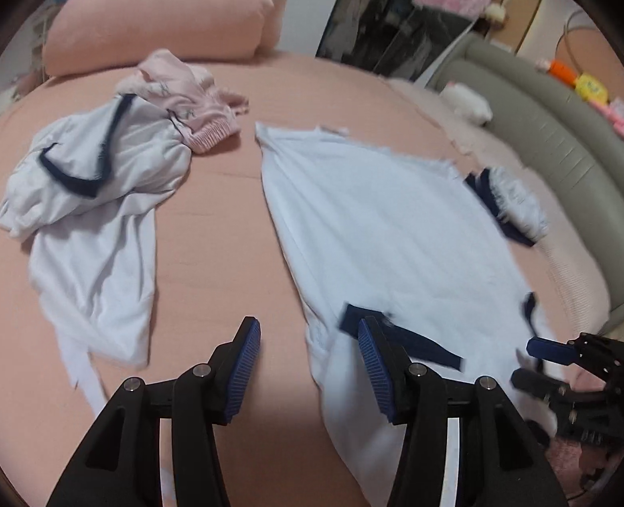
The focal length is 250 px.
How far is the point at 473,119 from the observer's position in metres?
0.768

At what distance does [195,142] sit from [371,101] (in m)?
0.535

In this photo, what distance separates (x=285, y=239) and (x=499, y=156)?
0.846 m

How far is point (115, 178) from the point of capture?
0.134 metres

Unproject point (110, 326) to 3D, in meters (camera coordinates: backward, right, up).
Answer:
(-0.101, -0.114, -0.041)

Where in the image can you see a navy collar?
(92, 185)

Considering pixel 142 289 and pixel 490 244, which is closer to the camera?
pixel 142 289

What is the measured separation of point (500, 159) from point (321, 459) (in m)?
0.897

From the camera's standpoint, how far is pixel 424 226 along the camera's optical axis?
25.2 cm

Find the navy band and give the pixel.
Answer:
(417, 346)

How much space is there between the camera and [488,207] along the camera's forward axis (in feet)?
1.126

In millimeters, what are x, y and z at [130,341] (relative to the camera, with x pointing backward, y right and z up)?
(-102, -99, -48)

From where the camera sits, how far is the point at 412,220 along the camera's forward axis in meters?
0.251

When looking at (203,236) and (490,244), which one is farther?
(490,244)

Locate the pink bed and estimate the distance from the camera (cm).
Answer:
(217,217), 18.4 cm

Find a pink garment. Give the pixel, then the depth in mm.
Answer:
[192, 105], 203 mm

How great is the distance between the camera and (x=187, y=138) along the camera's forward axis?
20.6 centimetres

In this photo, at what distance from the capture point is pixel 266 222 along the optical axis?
0.642 ft

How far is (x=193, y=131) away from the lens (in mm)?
211

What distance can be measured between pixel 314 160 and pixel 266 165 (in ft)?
0.200

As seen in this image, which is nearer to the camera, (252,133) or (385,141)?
(252,133)
